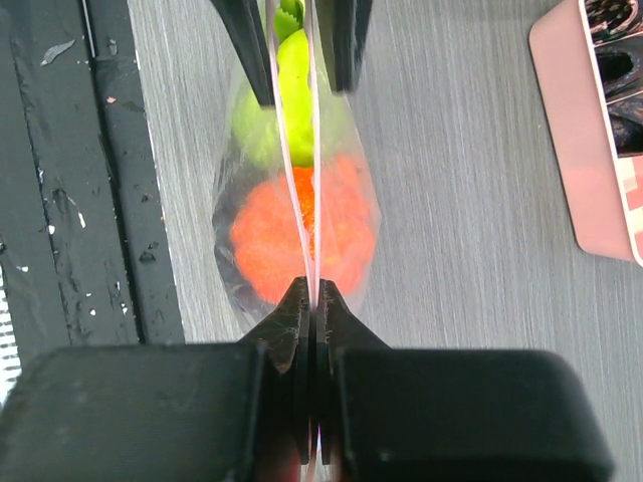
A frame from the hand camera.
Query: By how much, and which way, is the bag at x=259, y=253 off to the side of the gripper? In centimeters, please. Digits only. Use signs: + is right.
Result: -3.2
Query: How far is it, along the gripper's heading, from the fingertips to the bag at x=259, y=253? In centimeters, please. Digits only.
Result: 5.0
